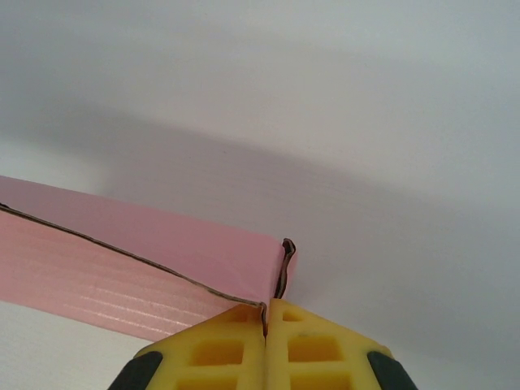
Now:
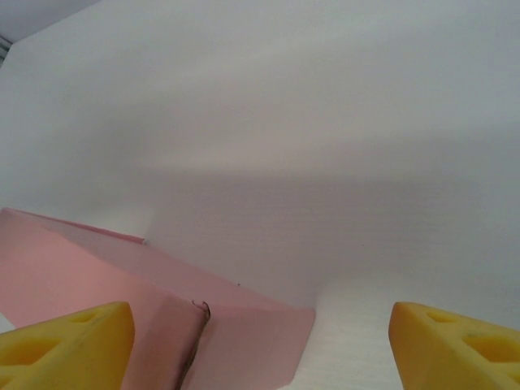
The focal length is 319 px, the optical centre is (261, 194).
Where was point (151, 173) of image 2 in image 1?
[142, 72]
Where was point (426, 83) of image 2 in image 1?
[422, 77]
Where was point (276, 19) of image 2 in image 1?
out of view
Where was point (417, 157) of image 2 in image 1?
[405, 130]
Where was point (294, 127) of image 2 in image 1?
[307, 75]
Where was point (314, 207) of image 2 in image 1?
[315, 147]
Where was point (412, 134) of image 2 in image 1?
[404, 112]
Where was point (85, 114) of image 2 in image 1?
out of view
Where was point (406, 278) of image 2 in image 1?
[380, 217]
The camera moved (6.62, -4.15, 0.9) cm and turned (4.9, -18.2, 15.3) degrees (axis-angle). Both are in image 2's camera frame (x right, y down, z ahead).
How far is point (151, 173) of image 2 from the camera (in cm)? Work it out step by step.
Same point in image 1: (142, 72)
Lens distortion: small
Without the rotation = (142, 72) rotated by (-4.9, 18.2, -15.3) degrees = (228, 129)
Shift in x = 228 - 151 = 77 px
Pixels from centre = 228 - 261 = -33 px
Depth = (focal length * move right - pixels from centre * move ahead) / shift = (319 * 6.62 - (-33) * 0.9) / 77 = (2111.78 - (-29.7)) / 77 = 2141.48 / 77 = 27.8 cm
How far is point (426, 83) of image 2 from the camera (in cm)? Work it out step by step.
Same point in image 1: (422, 77)
Lens distortion: small
Without the rotation = (422, 77) rotated by (-4.9, 18.2, -15.3) degrees = (523, 24)
Shift in x = 523 - 426 = 97 px
Pixels from centre = 523 - 261 = 262 px
Depth = (focal length * move right - pixels from centre * move ahead) / shift = (319 * 6.62 - 262 * 0.9) / 97 = (2111.78 - 235.8) / 97 = 1875.98 / 97 = 19.3 cm
